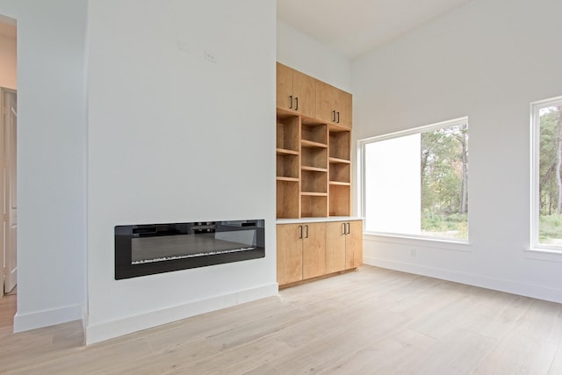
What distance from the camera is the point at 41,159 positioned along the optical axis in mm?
2541

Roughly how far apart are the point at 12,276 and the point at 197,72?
334cm

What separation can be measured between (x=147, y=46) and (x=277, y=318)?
2.58 meters

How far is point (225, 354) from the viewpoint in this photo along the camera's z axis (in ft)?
6.42

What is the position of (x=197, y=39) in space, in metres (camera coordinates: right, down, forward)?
(-0.78, -1.37, 2.67)

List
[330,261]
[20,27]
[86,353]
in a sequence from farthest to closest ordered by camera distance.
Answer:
[330,261] → [20,27] → [86,353]

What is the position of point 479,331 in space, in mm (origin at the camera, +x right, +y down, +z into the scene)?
(1578, 1143, 2285)

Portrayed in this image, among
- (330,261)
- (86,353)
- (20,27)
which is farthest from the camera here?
(330,261)

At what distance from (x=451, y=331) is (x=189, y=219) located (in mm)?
2364

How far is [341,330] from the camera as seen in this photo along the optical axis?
230 centimetres

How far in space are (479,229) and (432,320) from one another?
162 centimetres

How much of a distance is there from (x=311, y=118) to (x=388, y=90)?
1.41m

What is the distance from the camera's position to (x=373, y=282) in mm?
3689

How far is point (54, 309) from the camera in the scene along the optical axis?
254 cm

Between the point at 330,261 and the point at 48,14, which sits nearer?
the point at 48,14

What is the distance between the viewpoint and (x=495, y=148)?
3.36 meters

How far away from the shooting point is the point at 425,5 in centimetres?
365

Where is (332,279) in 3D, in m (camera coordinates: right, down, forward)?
(0.68, 1.23, 3.84)

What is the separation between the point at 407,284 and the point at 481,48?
9.92 ft

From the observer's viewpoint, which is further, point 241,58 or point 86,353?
point 241,58

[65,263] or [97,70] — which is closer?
[97,70]

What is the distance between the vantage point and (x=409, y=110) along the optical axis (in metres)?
4.20

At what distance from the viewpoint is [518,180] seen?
125 inches
